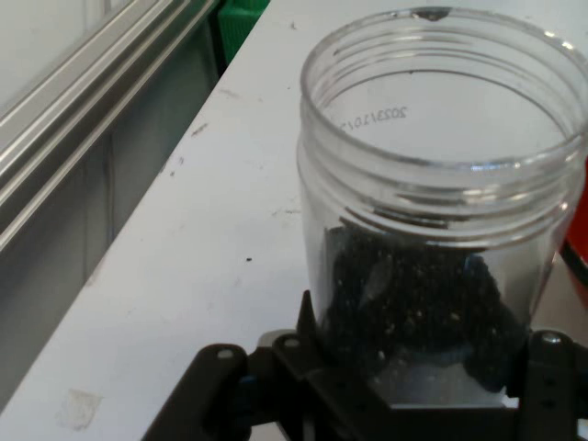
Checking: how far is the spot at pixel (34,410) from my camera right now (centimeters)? That's 27.4 cm.
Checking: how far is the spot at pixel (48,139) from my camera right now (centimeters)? That's 47.6 cm.
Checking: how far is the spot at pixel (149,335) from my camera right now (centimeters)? That's 30.1 cm.
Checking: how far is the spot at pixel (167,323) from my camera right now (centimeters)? That's 30.6 cm.
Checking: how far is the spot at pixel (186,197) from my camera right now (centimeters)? That's 38.1 cm.
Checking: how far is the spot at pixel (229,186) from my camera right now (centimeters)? That's 38.6 cm.
